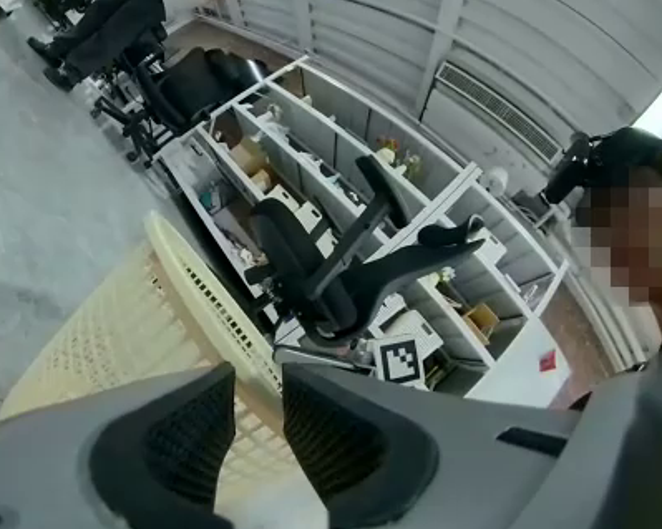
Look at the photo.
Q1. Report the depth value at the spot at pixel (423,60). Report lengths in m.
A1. Roughly 2.285 metres from the viewpoint.

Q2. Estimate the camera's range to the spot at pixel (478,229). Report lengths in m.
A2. 1.086 metres from the camera.

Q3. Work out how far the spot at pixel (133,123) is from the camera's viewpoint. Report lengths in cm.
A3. About 122.2 centimetres from the camera.

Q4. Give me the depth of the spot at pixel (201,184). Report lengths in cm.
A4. It's roughly 194.3 centimetres from the lens.

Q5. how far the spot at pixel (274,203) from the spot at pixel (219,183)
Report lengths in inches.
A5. 57.2 inches

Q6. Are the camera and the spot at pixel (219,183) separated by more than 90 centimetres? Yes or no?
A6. Yes

